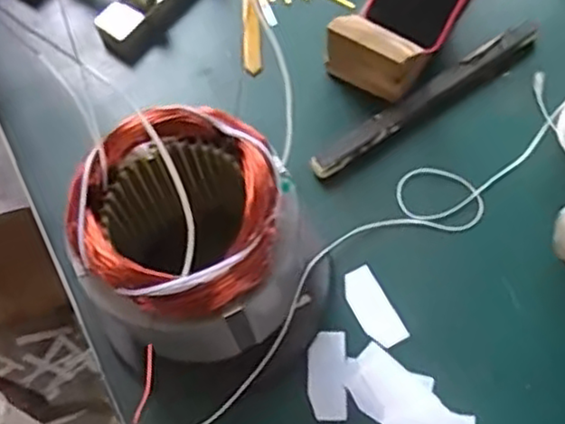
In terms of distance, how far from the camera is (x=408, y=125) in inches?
25.25

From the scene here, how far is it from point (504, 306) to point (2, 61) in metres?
0.538

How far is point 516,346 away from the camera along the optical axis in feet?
1.939

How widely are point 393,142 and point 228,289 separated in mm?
273

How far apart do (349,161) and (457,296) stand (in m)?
0.153

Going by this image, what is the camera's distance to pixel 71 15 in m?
0.727

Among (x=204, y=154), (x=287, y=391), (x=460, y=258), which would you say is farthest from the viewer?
(x=460, y=258)

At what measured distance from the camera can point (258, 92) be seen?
2.238 feet

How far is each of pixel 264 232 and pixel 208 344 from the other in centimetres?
14.3

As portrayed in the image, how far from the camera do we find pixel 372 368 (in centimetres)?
56.3

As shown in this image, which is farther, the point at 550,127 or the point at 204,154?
the point at 550,127

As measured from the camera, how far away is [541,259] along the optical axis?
60.3cm

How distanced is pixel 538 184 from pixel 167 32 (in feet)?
1.281

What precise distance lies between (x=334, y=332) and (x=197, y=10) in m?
0.370

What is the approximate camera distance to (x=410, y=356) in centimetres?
59.2

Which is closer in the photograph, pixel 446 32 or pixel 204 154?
pixel 204 154

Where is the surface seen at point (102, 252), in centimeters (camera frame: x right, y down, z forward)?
(-11.0, 2.5, 42.1)

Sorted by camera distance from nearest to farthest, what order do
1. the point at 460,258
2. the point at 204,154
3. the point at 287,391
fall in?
the point at 204,154, the point at 287,391, the point at 460,258

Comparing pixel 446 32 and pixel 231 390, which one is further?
pixel 446 32

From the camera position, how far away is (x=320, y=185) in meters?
0.640

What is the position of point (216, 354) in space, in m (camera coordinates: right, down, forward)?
(-0.051, 0.109, 0.534)

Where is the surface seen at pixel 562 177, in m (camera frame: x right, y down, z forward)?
(0.253, -0.031, 0.627)

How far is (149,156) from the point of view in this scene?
485 millimetres
